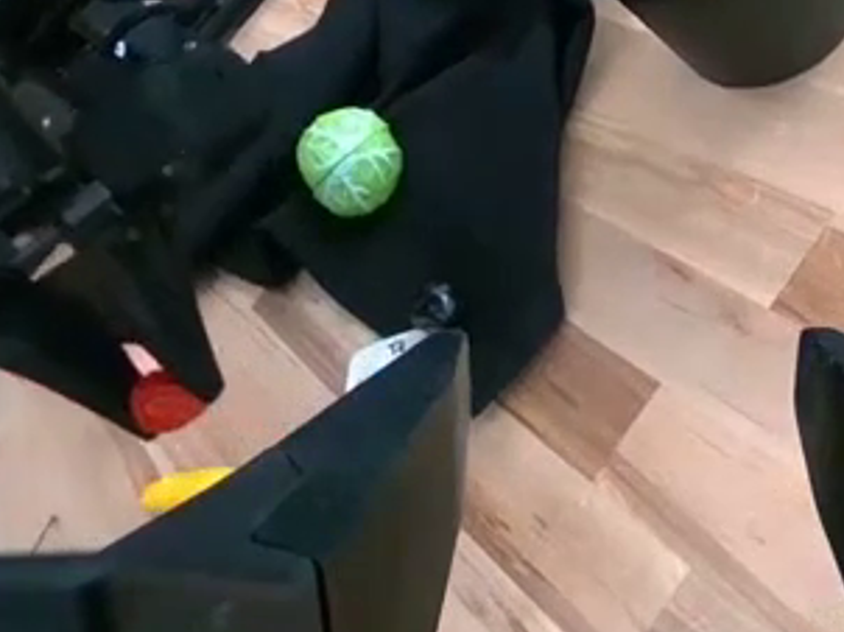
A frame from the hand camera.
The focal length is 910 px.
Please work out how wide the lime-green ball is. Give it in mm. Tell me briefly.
Around 48 millimetres across.
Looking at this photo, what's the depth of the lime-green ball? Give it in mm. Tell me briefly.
Looks like 438 millimetres.
